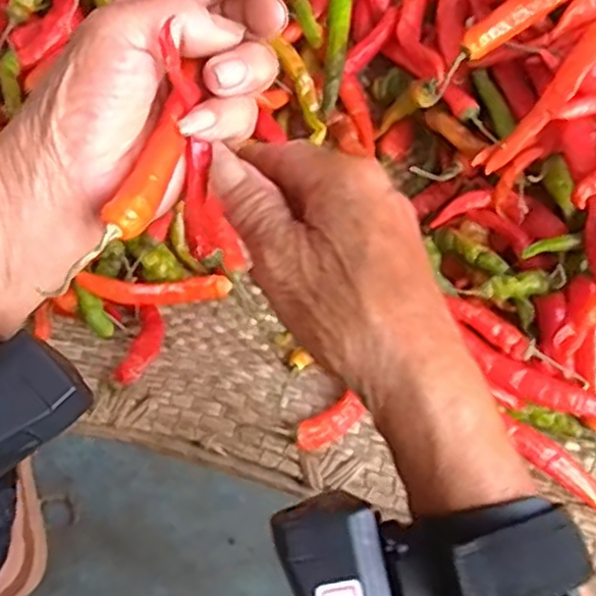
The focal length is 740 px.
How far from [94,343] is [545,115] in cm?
26.7

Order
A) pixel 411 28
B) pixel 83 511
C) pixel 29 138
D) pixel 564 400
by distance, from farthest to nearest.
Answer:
1. pixel 83 511
2. pixel 411 28
3. pixel 564 400
4. pixel 29 138

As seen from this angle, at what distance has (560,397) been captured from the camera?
0.38 meters

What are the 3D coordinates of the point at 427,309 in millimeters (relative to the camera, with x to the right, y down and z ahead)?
(42, 4, 239)

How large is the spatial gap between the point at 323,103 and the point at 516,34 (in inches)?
4.48

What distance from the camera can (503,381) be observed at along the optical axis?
381 mm

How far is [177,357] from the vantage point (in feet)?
1.34

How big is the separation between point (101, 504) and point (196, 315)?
14.28 inches

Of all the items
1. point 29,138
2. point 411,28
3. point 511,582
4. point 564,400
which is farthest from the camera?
point 411,28

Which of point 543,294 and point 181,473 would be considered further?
point 181,473

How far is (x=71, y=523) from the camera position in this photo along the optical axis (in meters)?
0.70

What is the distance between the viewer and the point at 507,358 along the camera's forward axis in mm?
386

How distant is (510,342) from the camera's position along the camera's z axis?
1.255 ft

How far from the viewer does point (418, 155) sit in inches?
18.20

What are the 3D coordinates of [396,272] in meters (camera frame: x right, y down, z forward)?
(0.032, -0.008, 0.242)

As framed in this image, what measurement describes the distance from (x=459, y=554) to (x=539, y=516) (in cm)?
2.6

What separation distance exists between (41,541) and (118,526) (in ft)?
0.23

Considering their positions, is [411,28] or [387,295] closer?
[387,295]

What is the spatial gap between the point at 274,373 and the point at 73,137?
0.19m

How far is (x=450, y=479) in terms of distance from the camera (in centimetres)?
22.2

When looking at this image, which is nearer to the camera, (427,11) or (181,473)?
(427,11)

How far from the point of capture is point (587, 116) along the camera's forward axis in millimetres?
365

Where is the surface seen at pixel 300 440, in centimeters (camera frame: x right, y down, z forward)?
(0.1, 7.2, 37.5)
